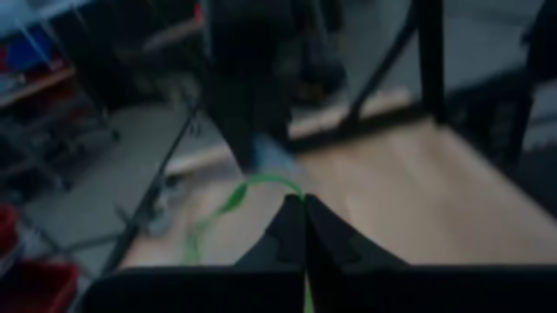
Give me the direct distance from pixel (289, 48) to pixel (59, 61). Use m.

5.13 m

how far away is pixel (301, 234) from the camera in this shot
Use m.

0.07 m

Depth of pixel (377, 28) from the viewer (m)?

4.24 m

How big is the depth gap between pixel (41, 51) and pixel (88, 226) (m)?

1.65 m

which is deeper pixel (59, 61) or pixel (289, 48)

pixel (59, 61)

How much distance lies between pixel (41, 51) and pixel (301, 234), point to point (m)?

5.33 m

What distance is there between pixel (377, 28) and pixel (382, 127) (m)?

4.23 m

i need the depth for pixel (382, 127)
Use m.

0.66 m

